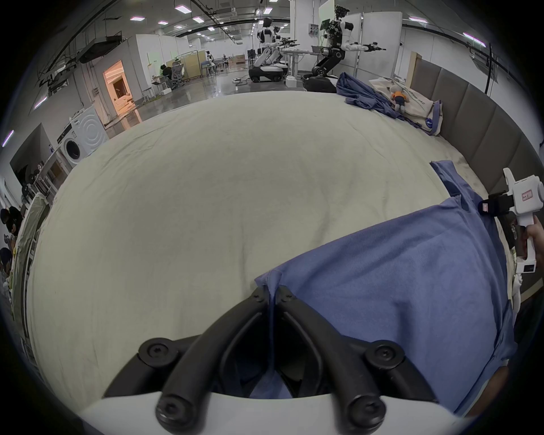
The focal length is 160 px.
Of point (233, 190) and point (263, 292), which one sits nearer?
point (263, 292)

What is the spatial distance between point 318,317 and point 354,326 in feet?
0.218

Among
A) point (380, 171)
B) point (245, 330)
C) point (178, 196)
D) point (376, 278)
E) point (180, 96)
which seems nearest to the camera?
point (245, 330)

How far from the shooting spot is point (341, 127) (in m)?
0.300

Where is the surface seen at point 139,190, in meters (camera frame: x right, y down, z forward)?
(-0.218, -0.046, 0.205)

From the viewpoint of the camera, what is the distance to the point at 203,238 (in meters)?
0.157

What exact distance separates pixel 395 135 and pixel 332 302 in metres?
0.443

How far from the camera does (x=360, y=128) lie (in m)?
0.307

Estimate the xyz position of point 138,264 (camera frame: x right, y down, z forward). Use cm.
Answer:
(-15.2, 5.3, 13.7)

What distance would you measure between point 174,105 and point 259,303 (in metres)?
3.939

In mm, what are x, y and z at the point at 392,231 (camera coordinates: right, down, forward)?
(128, 14, 140)

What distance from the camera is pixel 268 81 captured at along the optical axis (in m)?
2.616

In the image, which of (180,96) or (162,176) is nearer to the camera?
(162,176)

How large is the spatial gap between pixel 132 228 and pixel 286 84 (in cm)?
333.3

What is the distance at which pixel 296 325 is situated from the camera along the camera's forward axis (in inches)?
2.60

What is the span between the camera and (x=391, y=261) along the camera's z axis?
126 millimetres

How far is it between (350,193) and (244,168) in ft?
0.481

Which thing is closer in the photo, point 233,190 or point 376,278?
point 376,278

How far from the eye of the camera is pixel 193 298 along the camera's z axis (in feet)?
0.401

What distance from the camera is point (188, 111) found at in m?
0.414

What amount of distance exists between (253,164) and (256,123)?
153mm

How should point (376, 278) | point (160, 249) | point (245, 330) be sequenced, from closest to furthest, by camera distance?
point (245, 330)
point (376, 278)
point (160, 249)

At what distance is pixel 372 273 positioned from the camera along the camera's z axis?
12.4 cm
